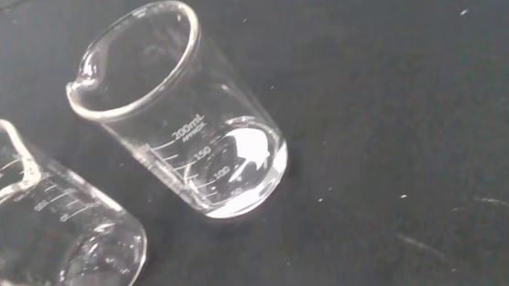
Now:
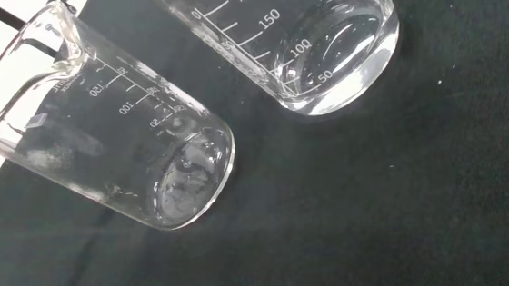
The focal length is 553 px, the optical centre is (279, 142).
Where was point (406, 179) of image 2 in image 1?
[300, 275]
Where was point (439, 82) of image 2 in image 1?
[320, 200]
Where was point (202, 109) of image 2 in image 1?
[119, 209]
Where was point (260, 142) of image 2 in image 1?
[171, 238]
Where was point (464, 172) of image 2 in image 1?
[342, 270]
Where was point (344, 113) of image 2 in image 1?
[245, 218]
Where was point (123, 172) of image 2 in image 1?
[52, 268]
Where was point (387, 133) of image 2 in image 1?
[283, 238]
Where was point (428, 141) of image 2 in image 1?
[314, 245]
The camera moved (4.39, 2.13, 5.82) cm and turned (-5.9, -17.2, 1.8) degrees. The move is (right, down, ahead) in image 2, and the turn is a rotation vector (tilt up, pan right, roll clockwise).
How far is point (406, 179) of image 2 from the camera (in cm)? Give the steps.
Match in image 1: (300, 275)
Lens distortion: small
With the camera's turn undone = (300, 275) rotated by (5.9, 17.2, -1.8) degrees = (475, 218)
Shift in x = 475 - 406 = 69 px
Pixels from centre = 475 - 279 = 196 px
Depth = (focal length × move right - pixels from centre × move ahead) / shift = (553 × 4.39 - 196 × 5.82) / 69 = (2427.67 - 1140.72) / 69 = 1286.95 / 69 = 18.7 cm
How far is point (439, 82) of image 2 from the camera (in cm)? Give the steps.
Match in image 1: (320, 200)
Lens distortion: small
With the camera's turn undone = (320, 200) rotated by (5.9, 17.2, -1.8) degrees = (497, 140)
Shift in x = 497 - 439 = 58 px
Pixels from centre = 497 - 279 = 218 px
Depth = (focal length × move right - pixels from centre × move ahead) / shift = (553 × 4.39 - 218 × 5.82) / 58 = (2427.67 - 1268.76) / 58 = 1158.91 / 58 = 20.0 cm
